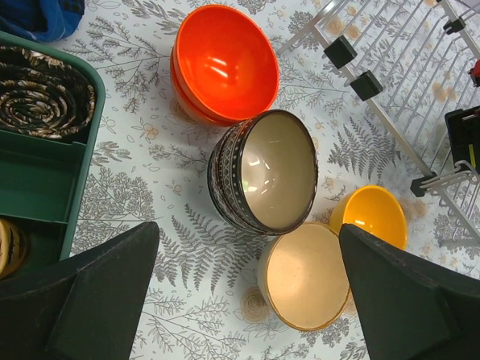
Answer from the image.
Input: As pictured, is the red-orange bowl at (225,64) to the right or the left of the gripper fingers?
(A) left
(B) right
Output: A
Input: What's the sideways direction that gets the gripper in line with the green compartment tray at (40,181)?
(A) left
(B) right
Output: A
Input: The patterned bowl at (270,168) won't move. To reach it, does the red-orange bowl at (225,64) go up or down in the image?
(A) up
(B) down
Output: B
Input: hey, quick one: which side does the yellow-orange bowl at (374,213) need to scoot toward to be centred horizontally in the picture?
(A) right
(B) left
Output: B
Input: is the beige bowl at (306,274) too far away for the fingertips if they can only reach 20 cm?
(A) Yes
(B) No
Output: A
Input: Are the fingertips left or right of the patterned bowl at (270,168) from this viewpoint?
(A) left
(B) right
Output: A
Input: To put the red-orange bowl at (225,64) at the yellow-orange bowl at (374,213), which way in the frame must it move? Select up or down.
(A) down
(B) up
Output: A
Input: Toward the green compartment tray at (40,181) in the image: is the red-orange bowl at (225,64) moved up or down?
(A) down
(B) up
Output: A
